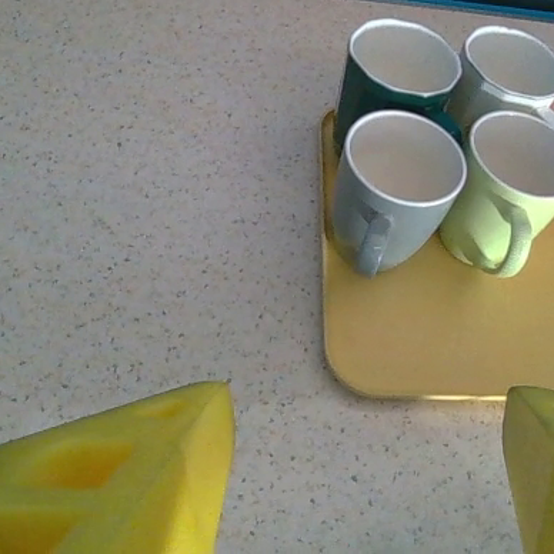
- Would 17 centimeters of travel straight ahead put the fingertips further forward than the pale green mug? (Y/N)
- N.
- Is the claw hovering to the left of the pale green mug? (Y/N)
- Y.
